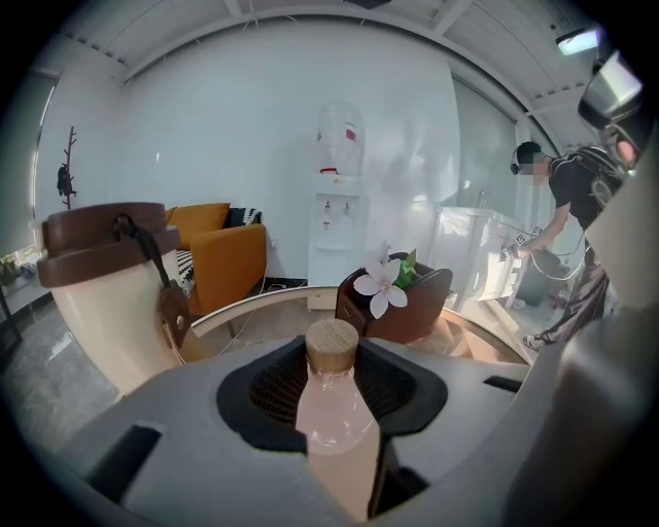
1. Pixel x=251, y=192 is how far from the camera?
104.3 centimeters
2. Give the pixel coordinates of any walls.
x=238, y=135
